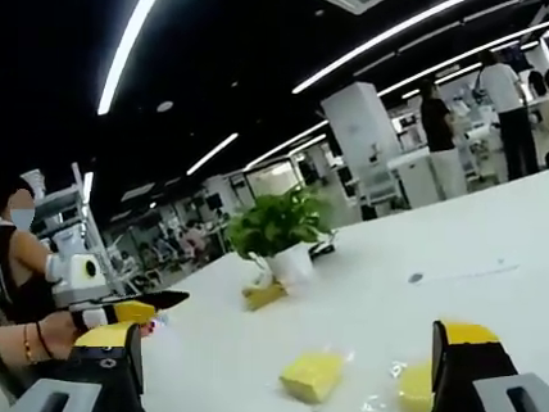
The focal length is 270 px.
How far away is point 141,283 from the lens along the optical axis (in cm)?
502.4

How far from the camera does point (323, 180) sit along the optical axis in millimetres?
5516

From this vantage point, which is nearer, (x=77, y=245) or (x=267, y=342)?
(x=267, y=342)

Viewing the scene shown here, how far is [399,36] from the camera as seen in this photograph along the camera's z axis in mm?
3787

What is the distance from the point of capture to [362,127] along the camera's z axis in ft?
16.720

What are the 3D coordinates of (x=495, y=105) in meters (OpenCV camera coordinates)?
(2.084, -0.962, 1.801)

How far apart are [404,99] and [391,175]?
3159 mm

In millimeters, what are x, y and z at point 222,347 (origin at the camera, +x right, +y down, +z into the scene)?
(-144, 381, 655)

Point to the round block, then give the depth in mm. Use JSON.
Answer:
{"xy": [413, 389], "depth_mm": 244}

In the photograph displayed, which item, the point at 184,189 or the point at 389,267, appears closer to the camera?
the point at 389,267

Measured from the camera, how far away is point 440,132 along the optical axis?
2.323m

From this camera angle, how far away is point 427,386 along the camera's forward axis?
233 mm

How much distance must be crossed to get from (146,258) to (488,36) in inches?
361.54

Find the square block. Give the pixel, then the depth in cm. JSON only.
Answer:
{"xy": [311, 375], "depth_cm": 36.3}

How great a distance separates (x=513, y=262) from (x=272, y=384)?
542 mm

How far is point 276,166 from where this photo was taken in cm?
561.1

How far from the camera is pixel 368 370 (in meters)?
0.364

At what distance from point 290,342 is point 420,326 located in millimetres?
290

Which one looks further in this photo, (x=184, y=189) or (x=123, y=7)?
(x=184, y=189)
